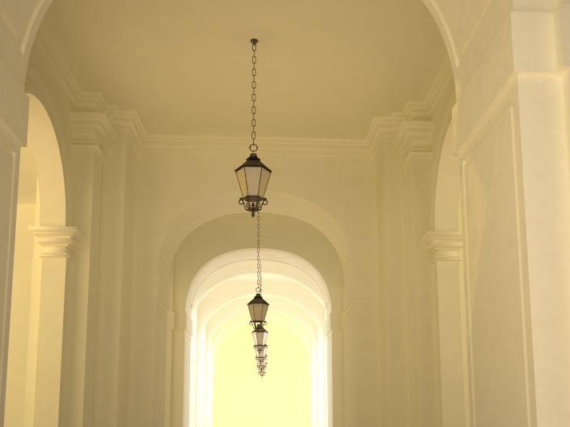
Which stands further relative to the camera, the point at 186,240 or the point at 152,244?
the point at 186,240

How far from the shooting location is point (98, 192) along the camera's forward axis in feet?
38.6

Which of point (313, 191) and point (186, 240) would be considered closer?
point (313, 191)

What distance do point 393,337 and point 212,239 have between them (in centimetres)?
723

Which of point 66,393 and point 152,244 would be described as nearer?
point 66,393

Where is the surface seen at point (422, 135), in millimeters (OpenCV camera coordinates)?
(2279, -1279, 11720)

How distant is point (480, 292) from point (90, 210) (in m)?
7.59

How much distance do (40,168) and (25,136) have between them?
16.5 ft

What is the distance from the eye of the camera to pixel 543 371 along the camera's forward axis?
4085 millimetres

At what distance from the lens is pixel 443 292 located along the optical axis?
10.7 meters

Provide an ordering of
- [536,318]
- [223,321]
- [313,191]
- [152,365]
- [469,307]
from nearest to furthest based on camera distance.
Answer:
1. [536,318]
2. [469,307]
3. [152,365]
4. [313,191]
5. [223,321]

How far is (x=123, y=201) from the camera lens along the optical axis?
39.9ft

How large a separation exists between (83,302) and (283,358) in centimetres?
2873

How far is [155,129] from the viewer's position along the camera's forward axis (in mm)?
13156

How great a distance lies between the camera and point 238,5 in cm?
941

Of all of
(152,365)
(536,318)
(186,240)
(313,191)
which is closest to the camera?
(536,318)

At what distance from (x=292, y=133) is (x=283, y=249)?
4.98 metres

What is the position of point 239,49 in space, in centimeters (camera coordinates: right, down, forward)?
(-64, -230, 1045)

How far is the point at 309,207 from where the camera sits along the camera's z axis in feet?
44.8

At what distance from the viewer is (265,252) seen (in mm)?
18027

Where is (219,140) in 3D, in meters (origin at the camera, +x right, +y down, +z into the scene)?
(-1.22, -1.32, 13.41)

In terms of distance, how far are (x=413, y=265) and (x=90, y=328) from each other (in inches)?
207

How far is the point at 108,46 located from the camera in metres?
10.4
